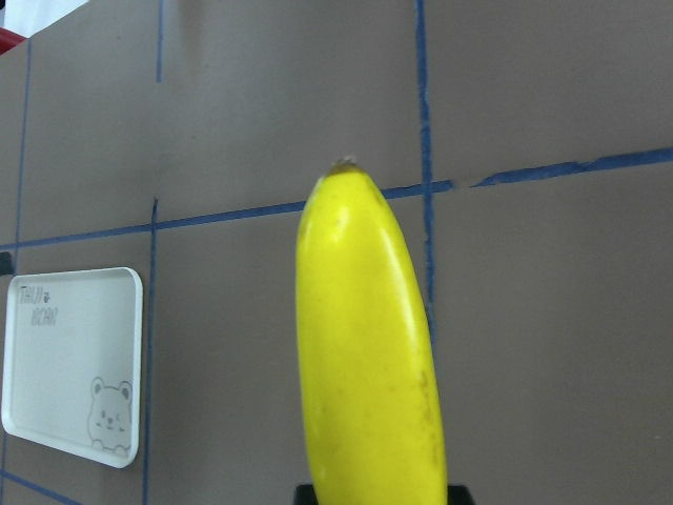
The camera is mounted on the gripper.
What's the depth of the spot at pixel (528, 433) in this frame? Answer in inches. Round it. Around 15 in
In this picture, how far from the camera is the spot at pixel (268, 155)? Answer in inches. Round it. Around 22 in
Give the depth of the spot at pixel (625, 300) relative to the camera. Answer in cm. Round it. Around 35 cm
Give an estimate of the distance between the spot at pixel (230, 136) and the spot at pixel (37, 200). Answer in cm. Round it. Around 48 cm
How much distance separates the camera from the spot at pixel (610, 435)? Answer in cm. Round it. Around 35 cm
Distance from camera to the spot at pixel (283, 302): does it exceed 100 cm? No
